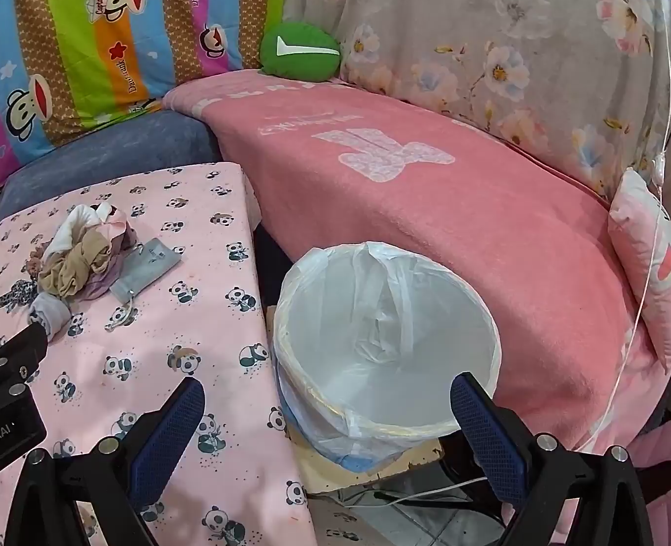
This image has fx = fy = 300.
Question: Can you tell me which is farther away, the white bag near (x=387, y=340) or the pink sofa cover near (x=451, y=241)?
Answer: white bag

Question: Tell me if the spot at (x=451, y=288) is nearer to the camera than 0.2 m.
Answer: Nope

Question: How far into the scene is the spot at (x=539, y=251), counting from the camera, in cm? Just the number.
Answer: 39.6

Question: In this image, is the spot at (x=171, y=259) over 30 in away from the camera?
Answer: Nope

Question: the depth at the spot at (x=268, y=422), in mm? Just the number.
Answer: 226

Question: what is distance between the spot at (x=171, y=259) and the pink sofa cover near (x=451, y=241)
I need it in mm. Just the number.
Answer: 355

